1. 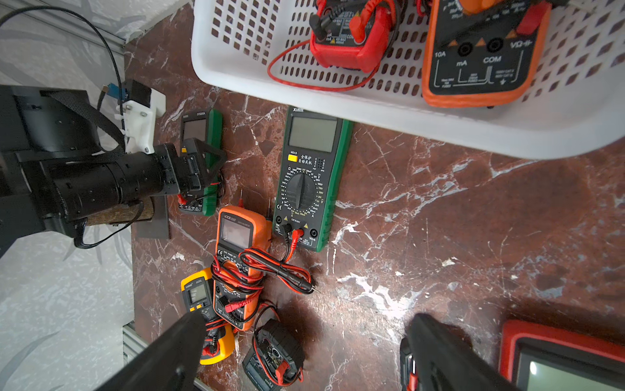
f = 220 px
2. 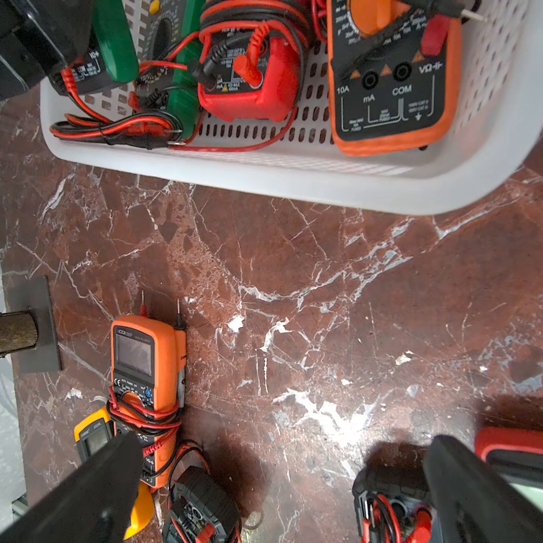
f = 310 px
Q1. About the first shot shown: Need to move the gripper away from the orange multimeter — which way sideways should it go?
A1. left

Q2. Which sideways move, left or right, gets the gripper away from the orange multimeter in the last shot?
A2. left

